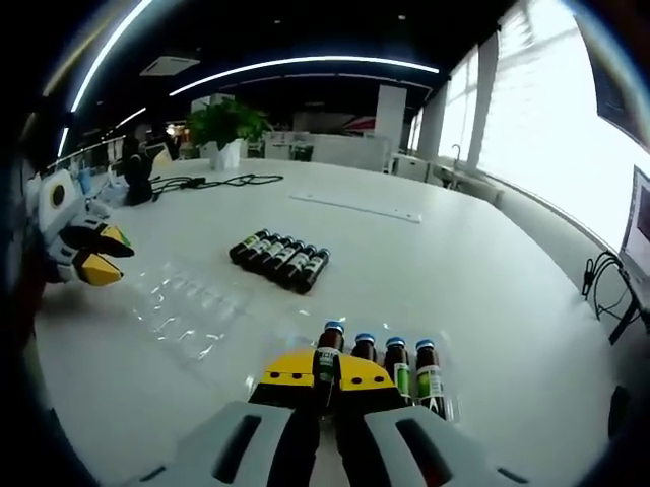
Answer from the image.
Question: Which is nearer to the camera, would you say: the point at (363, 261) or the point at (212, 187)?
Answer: the point at (363, 261)

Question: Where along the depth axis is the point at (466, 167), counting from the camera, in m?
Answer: 2.025 m

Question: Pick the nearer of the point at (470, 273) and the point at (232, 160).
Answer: the point at (470, 273)

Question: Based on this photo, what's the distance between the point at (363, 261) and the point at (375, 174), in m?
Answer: 0.701 m

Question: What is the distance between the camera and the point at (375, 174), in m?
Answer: 0.871 m

